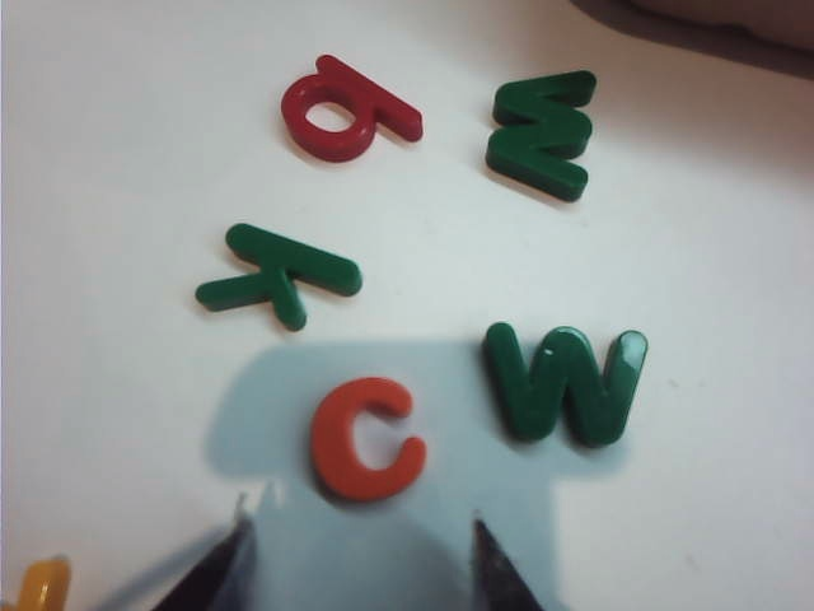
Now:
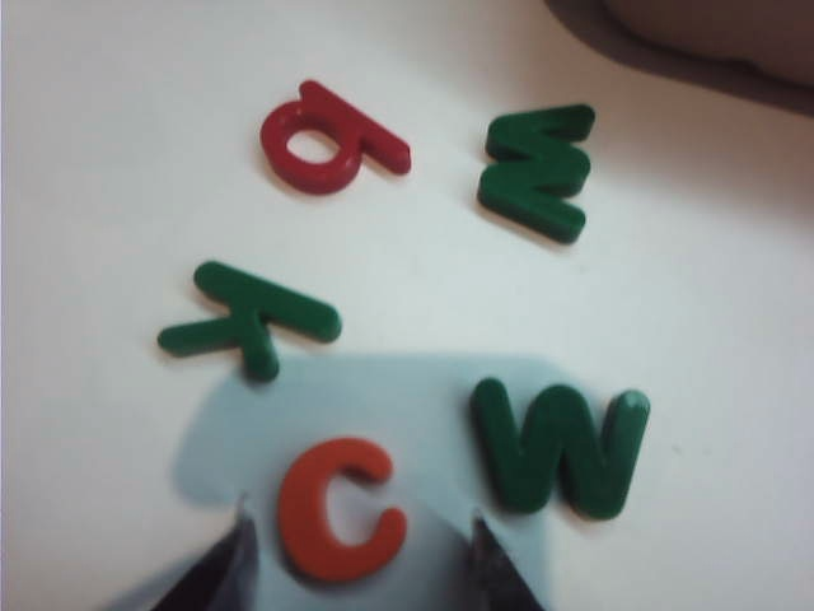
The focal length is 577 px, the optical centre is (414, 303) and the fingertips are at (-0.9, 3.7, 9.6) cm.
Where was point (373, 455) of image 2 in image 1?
[394, 392]
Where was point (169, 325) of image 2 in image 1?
[205, 282]
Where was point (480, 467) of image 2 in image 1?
[491, 403]
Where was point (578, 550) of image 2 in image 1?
[581, 473]
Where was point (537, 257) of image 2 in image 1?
[543, 214]
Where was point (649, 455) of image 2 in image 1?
[647, 388]
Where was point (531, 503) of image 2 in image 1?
[538, 431]
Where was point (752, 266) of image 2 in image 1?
[746, 217]
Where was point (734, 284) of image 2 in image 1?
[728, 234]
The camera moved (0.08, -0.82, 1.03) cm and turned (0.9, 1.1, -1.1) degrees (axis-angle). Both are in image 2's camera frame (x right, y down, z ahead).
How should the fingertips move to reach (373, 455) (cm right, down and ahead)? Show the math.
Match in image 1: (394, 392)
Lens distortion: small
Without the rotation = (394, 392) rotated by (-0.9, -1.1, 1.1) degrees = (381, 401)
Parallax in y = 401 - 455 = -54 px
Pixels from centre = 401 - 303 = 98 px
Depth = (focal length * move down - pixels from centre * move ahead) / parallax = (577 * (-0.82) - 98 * 1.03) / (-54) = (-473.14 - 100.94) / (-54) = -574.08 / (-54) = 10.6 cm
Right of the camera = (x - centre x) * depth / focal length = (373 - 414) * 10.6 / 577 = -0.8 cm
Down from the camera = (y - centre y) * depth / focal length = (455 - 303) * 10.6 / 577 = 2.8 cm
From the fingertips = (right, down, depth) - fingertips = (-0.8, 2.8, 10.6) - (-0.9, 3.7, 9.6) = (0.1, -0.9, 1.0) cm
Would the fingertips close on that exact spot? maybe
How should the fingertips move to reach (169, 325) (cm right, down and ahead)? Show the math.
Match in image 1: (205, 282)
Lens distortion: small
Without the rotation = (205, 282) rotated by (-0.9, -1.1, 1.1) degrees = (193, 287)
Parallax in y = 287 - 325 = -38 px
Pixels from centre = 287 - 303 = -16 px
Depth = (focal length * move down - pixels from centre * move ahead) / parallax = (577 * (-0.82) - (-16) * 1.03) / (-38) = (-473.14 - (-16.48)) / (-38) = -456.66 / (-38) = 12.0 cm
Right of the camera = (x - centre x) * depth / focal length = (169 - 414) * 12.0 / 577 = -5.1 cm
Down from the camera = (y - centre y) * depth / focal length = (325 - 303) * 12.0 / 577 = 0.5 cm
From the fingertips = (right, down, depth) - fingertips = (-5.1, 0.5, 12.0) - (-0.9, 3.7, 9.6) = (-4.2, -3.2, 2.4) cm
Would the fingertips close on that exact spot? no
